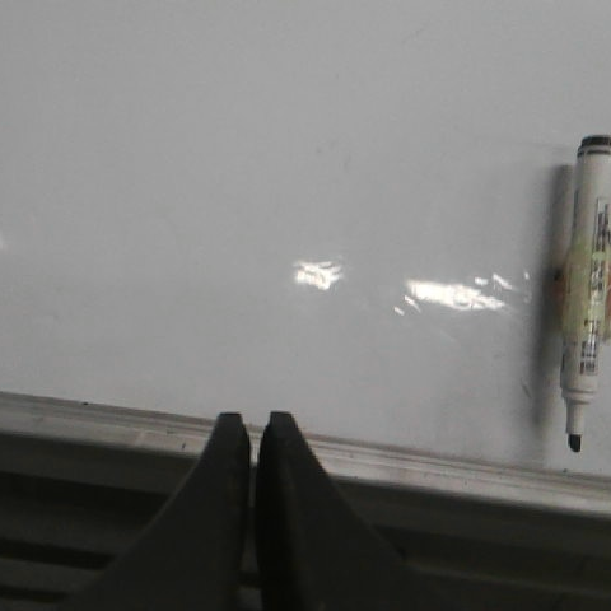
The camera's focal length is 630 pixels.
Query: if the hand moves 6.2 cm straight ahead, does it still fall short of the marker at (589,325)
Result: yes
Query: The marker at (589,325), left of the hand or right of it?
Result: right
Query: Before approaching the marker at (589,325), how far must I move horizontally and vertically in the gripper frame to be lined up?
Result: right: 14.3 cm / down: 4.0 cm
